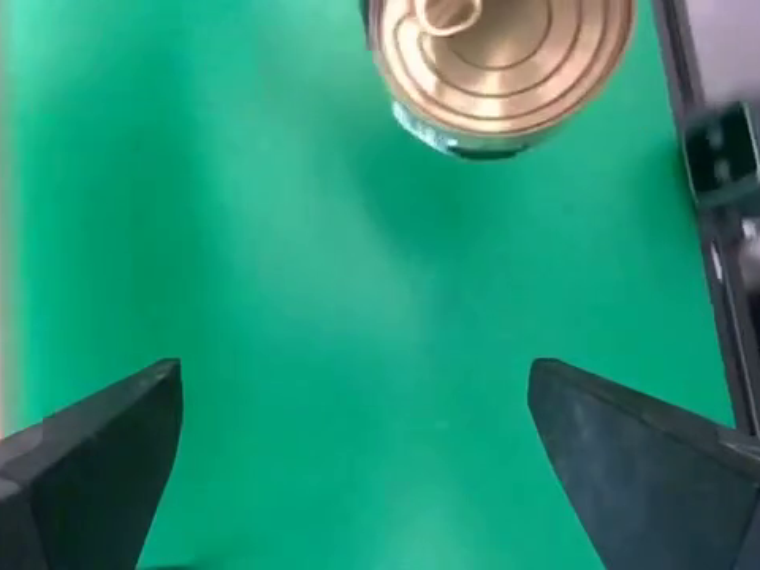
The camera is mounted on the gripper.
lateral and vertical gripper move to the gold tin at (493, 64): Right by 4.5 cm; up by 6.7 cm
